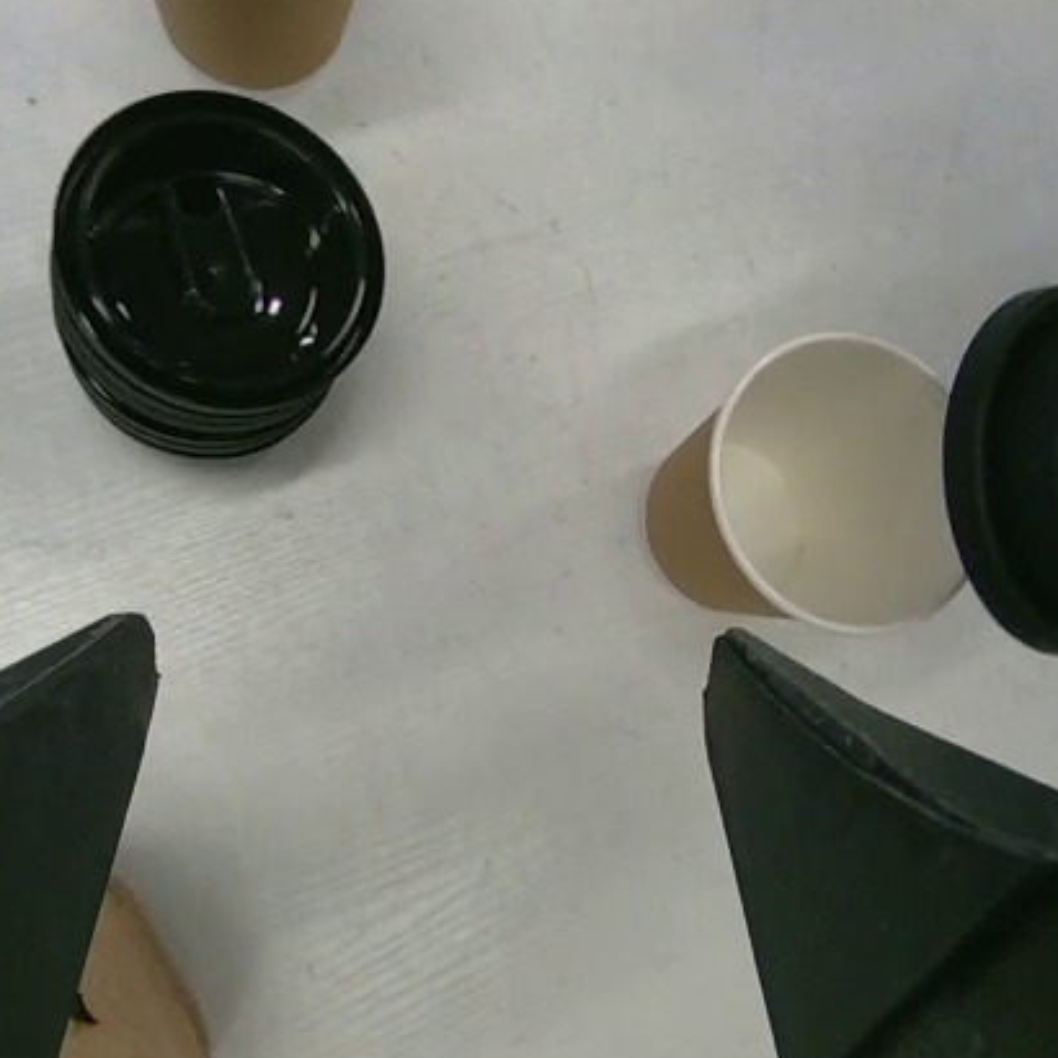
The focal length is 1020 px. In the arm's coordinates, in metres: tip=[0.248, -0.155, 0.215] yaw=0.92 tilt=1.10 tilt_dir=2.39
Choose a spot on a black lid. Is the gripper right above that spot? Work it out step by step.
Black lid: pixel (215, 236)
Where the gripper would land: (331, 695)
Error right in the picture ≈ -0.042 m
Error up in the picture ≈ 0.120 m
Picture right, in the arm's axes = (cos(yaw), sin(yaw)) = (cos(0.92), sin(0.92)) = (0.606, 0.796)
Picture up, in the arm's axes = (-sin(yaw), cos(yaw)) = (-0.796, 0.606)
Move = error right * picture right + error up * picture up = -0.042 * (0.606, 0.796) + 0.120 * (-0.796, 0.606) = (-0.121, 0.039) m
Goal = tip + move = (0.248, -0.155) + (-0.121, 0.039) = (0.127, -0.116) m
Distance to move = sqrt((-0.121)^2 + 0.039^2) = 0.127 m
Lined up (within 0.02 m)? 0.127 >= 0.02, so no
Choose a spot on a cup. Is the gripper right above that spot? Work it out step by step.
Cup: pixel (801, 507)
Where the gripper would land: (331, 695)
Error right in the picture ≈ 0.173 m
Error up in the picture ≈ 0.074 m
Picture right, in the arm's axes = (cos(yaw), sin(yaw)) = (cos(0.92), sin(0.92)) = (0.606, 0.796)
Picture up, in the arm's axes = (-sin(yaw), cos(yaw)) = (-0.796, 0.606)
Move = error right * picture right + error up * picture up = 0.173 * (0.606, 0.796) + 0.074 * (-0.796, 0.606) = (0.046, 0.183) m
Goal = tip + move = (0.248, -0.155) + (0.046, 0.183) = (0.294, 0.028) m
Distance to move = sqrt(0.046^2 + 0.183^2) = 0.189 m
Lined up (within 0.02 m)? 0.189 >= 0.02, so no
